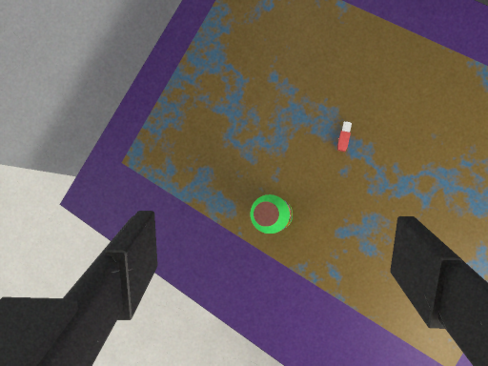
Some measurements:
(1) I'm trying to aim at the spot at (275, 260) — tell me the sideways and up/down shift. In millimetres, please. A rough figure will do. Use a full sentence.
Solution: To point right at the spot at (275, 260), I need to shift 28 mm to the right and 207 mm down.
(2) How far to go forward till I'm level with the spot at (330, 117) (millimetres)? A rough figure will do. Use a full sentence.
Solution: The forward offset of the spot at (330, 117) from the gripper's fingertips along the tool axis is 436 mm.
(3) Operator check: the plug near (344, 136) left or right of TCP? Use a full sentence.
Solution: With respect to the fingers, the plug near (344, 136) is located on the right.
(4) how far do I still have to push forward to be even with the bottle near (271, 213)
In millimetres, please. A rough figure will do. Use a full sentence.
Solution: Only counting the approach direction, the bottle near (271, 213) is forward of the fingertip plane by 279 mm.
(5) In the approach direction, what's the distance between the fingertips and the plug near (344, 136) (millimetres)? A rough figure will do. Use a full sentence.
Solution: Projected onto the approach axis, the distance from the fingertips to the plug near (344, 136) comes to 409 mm.
